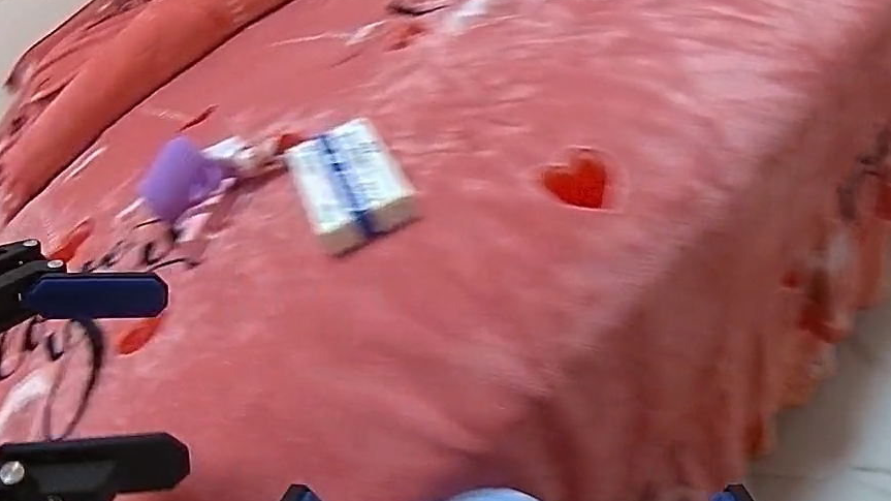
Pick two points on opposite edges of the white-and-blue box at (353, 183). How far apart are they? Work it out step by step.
Actual span ≈ 6.2 cm
Opposite edges: (304, 208), (397, 162)
Apparent span = √((397 − 304)² + (208 − 162)²) = 104 px
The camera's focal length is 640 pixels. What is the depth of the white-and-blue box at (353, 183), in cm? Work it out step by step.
Depth = focal length × actual span ÷ apparent span = 640 × 6.2 ÷ 104 = 38.2 cm
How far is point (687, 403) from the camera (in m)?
0.429
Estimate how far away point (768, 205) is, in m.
0.404
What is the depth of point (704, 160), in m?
0.365
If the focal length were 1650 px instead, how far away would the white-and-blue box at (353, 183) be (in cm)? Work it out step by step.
Depth = focal length × actual span ÷ apparent span = 1650 × 6.2 ÷ 104 = 98.4 cm
